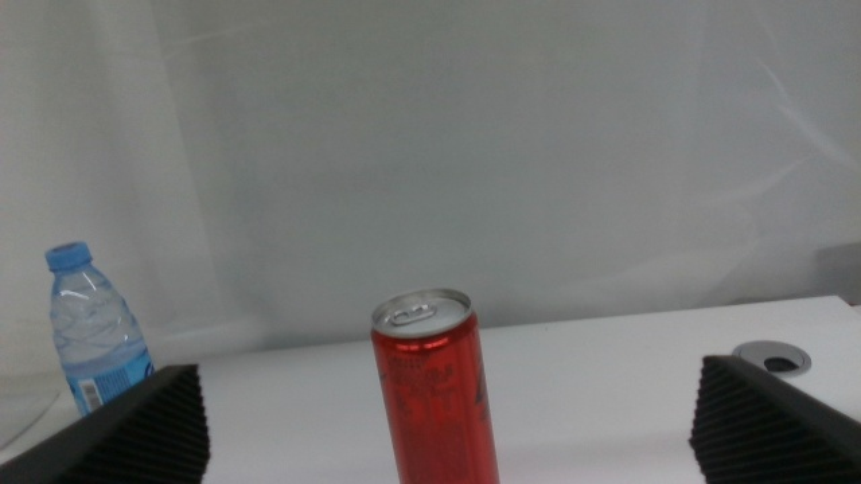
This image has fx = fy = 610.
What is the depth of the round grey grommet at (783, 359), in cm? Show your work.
Actual size: about 4.7 cm
Edge pixels: (749, 343), (806, 370)
Size in the image = sqrt((806 - 749)^2 + (370 - 343)^2) = 63 px
Depth = focal length * actual size / size in the image = 610 * 4.7 / 63 = 45.5 cm
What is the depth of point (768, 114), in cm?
55.0
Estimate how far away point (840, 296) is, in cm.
60.9
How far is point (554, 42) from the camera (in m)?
0.526
